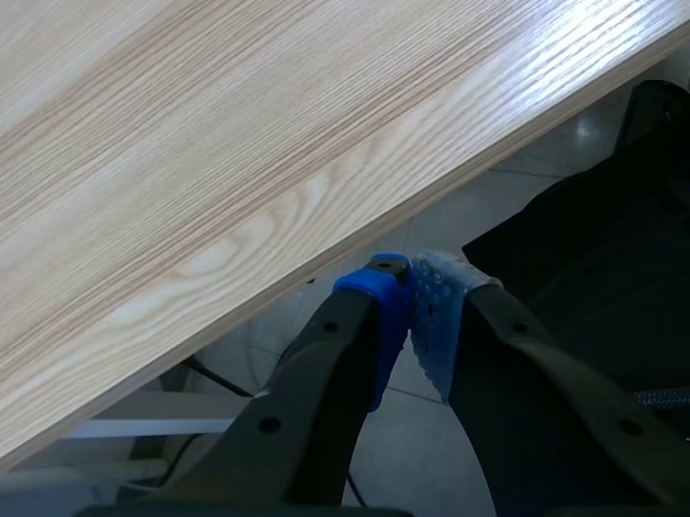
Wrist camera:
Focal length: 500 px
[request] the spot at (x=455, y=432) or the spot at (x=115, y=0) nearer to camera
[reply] the spot at (x=115, y=0)
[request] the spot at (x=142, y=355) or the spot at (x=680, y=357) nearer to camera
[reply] the spot at (x=142, y=355)
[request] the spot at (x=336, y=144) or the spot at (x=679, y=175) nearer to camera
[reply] the spot at (x=336, y=144)
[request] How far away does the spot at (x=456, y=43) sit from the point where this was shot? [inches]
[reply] 8.6 in
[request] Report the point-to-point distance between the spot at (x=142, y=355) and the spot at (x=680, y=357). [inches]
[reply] 13.5 in
